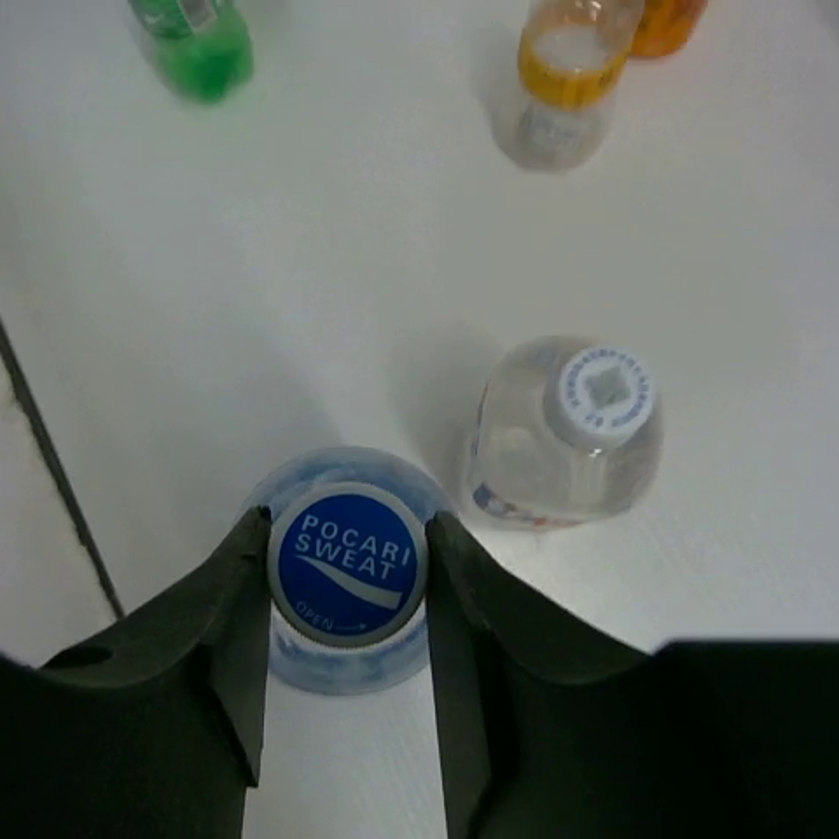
Q: Would pushing the orange bottle at (672, 34) toward the gripper mean moving it rightward in the camera's view?
A: no
Q: Which of the two gets the smaller horizontal pixel coordinate, the green bottle at (201, 35) or the orange bottle at (672, 34)?
A: the green bottle
Q: Suppose the planner mirrors the frame horizontally. Which side, left or right, holds the green bottle at (201, 35)?
A: right
